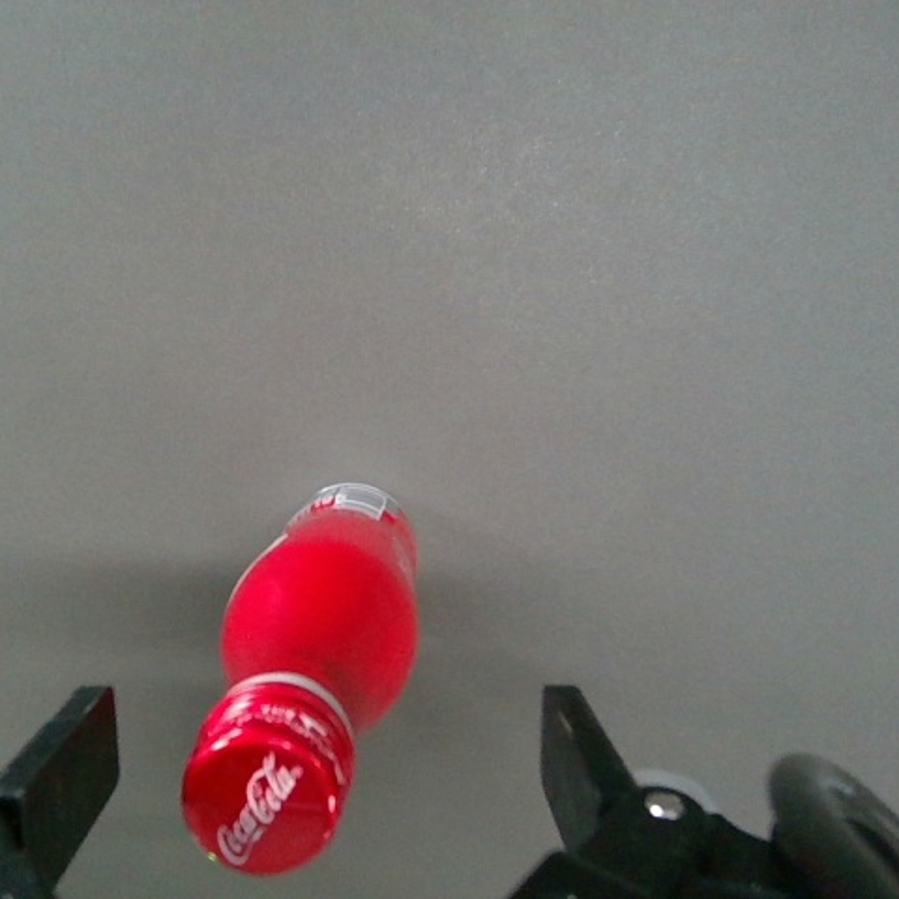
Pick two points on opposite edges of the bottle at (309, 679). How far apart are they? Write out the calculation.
Real size ≈ 3.8 cm
Endpoints: (221, 657), (392, 700)
Size in the image = √((392 − 221)² + (700 − 657)²) = 176 px
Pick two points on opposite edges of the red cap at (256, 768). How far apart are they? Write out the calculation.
Real size ≈ 2.4 cm
Endpoints: (194, 748), (344, 798)
Size in the image = √((344 − 194)² + (798 − 748)²) = 158 px
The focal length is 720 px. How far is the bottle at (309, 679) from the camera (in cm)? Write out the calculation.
Depth = focal length × real size / size in the image = 720 × 3.8 / 176 = 15.5 cm
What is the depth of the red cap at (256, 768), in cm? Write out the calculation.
Depth = focal length × real size / size in the image = 720 × 2.4 / 158 = 10.9 cm
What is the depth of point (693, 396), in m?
0.29
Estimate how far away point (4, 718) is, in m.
0.31
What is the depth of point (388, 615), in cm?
16.2
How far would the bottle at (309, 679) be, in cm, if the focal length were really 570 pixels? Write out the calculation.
Depth = focal length × real size / size in the image = 570 × 3.8 / 176 = 12.3 cm
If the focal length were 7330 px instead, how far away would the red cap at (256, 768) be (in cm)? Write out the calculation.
Depth = focal length × real size / size in the image = 7330 × 2.4 / 158 = 111.3 cm
